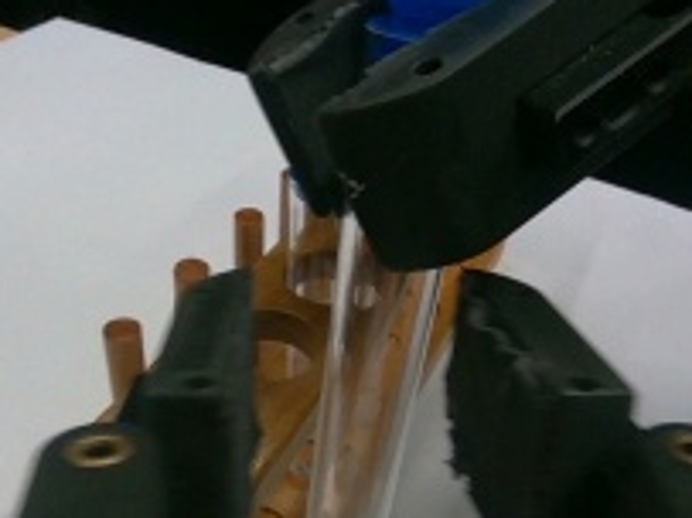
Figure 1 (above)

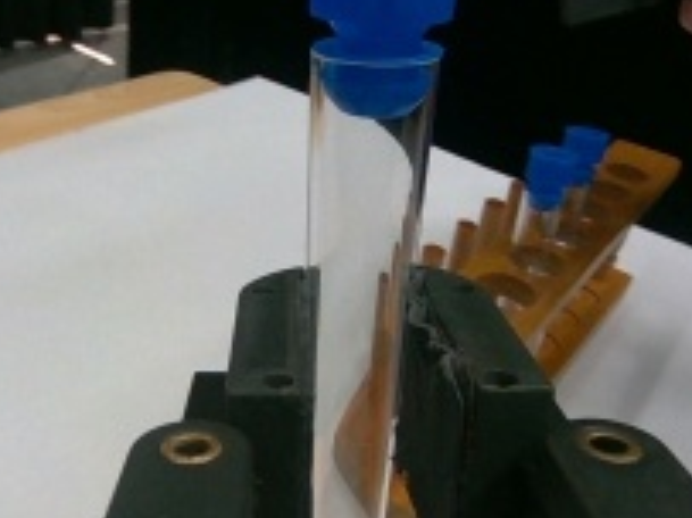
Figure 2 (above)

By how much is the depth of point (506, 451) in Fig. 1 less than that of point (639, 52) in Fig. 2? 86.8 cm.
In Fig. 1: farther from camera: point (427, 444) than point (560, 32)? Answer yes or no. Yes.
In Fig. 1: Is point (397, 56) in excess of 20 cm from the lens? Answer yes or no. No.
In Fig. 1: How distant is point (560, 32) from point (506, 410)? 4.1 cm.
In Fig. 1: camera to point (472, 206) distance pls 8.2 cm.
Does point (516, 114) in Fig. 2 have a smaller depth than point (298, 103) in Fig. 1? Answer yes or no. No.
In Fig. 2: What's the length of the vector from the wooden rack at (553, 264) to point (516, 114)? 82.5 cm.
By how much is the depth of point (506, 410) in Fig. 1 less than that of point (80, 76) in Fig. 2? 218.2 cm.
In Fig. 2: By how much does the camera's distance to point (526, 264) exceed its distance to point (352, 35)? 22.6 cm.
